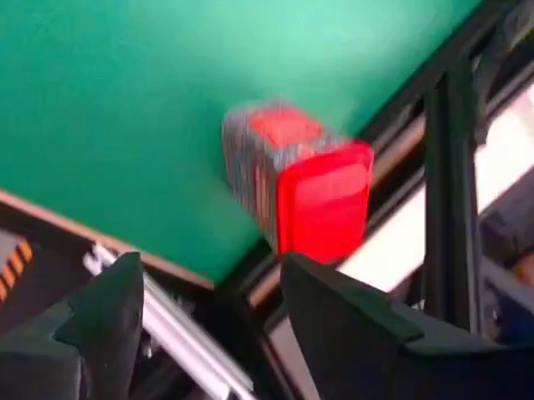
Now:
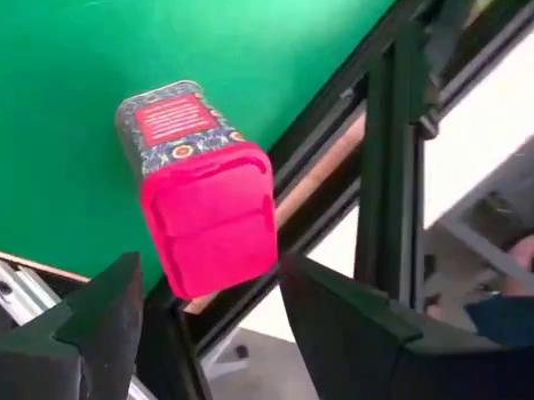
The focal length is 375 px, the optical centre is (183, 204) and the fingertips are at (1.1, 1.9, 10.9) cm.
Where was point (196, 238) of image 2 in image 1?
[311, 218]
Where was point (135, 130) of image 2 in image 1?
[255, 136]
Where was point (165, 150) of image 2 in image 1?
[290, 150]
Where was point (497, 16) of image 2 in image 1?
[524, 55]
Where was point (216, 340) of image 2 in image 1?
[276, 326]
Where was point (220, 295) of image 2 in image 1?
[278, 285]
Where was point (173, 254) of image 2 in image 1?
[292, 230]
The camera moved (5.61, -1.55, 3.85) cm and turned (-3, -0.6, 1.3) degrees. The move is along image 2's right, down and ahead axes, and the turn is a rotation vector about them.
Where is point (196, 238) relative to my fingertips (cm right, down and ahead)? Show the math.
In image 1: (311, 218)
Lens distortion: small
With the camera's turn undone = (311, 218) rotated by (3, 0.6, -1.3) degrees = (315, 195)
Parallax in x = 315 − 196 = 119 px
Pixels from centre = 315 − 183 = 132 px
Depth = (focal length × move right − pixels from centre × move ahead) ÷ parallax = (375 × 5.61 − 132 × 3.85) ÷ 119 = (2103.75 − 508.2) ÷ 119 = 1595.55 ÷ 119 = 13.4 cm
Right of the camera = (x − centre x) × depth ÷ focal length = (196 − 183) × 13.4 ÷ 375 = 0.5 cm
Down from the camera = (y − centre y) × depth ÷ focal length = (238 − 204) × 13.4 ÷ 375 = 1.2 cm
From the fingertips = (right, down, depth) − fingertips = (0.5, 1.2, 13.4) − (1.1, 1.9, 10.9) = (-0.6, -0.7, 2.5) cm
Is that point where the fingertips would close? no
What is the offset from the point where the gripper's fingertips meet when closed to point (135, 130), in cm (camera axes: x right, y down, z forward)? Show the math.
In image 1: (255, 136)
Lens distortion: small
With the camera's turn undone = (255, 136) rotated by (3, 0.6, -1.3) degrees = (258, 114)
Parallax in x = 258 − 135 = 123 px
Pixels from centre = 258 − 183 = 75 px
Depth = (focal length × move right − pixels from centre × move ahead) ÷ parallax = (375 × 5.61 − 75 × 3.85) ÷ 123 = (2103.75 − 288.75) ÷ 123 = 1815 ÷ 123 = 14.8 cm
Right of the camera = (x − centre x) × depth ÷ focal length = (135 − 183) × 14.8 ÷ 375 = -1.9 cm
Down from the camera = (y − centre y) × depth ÷ focal length = (130 − 204) × 14.8 ÷ 375 = -2.9 cm
From the fingertips = (right, down, depth) − fingertips = (-1.9, -2.9, 14.8) − (1.1, 1.9, 10.9) = (-3.0, -4.8, 3.9) cm
Is that point where the fingertips would close? no
